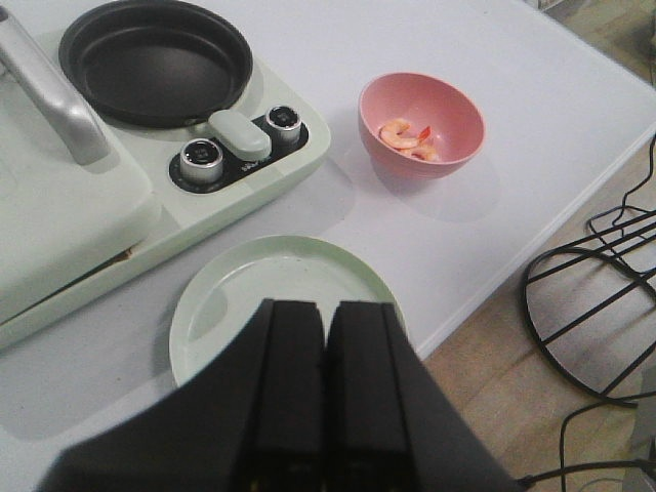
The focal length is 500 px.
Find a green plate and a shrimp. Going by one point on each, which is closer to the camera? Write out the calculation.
Green plate: at (277, 267), depth ≈ 44.1 cm
Shrimp: at (395, 127), depth ≈ 56.1 cm
Depths: 44.1 < 56.1
Closer to the camera: green plate
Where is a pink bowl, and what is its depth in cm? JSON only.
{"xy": [422, 99], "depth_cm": 56.9}
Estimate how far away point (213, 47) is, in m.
0.516
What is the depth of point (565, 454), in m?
1.216
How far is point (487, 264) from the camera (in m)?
0.498
